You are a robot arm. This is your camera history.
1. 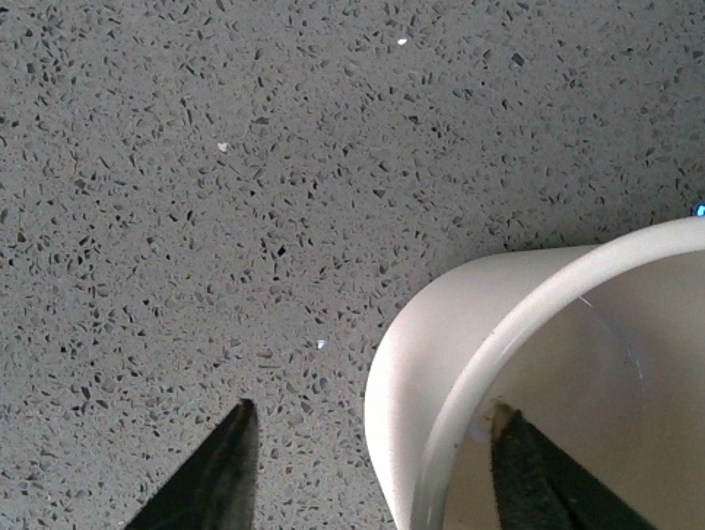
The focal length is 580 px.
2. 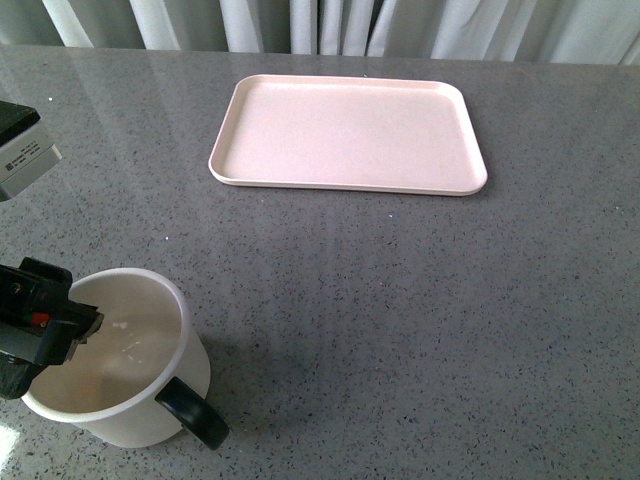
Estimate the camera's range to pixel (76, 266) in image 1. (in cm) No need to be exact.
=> about 15 centimetres
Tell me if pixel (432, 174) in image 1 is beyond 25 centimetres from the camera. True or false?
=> false
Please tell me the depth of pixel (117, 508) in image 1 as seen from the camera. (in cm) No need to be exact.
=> about 15 centimetres
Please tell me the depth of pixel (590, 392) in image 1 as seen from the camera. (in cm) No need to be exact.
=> about 17 centimetres
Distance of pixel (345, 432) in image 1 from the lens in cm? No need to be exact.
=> about 16 centimetres
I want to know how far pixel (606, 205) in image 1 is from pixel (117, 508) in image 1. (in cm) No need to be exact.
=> about 16 centimetres
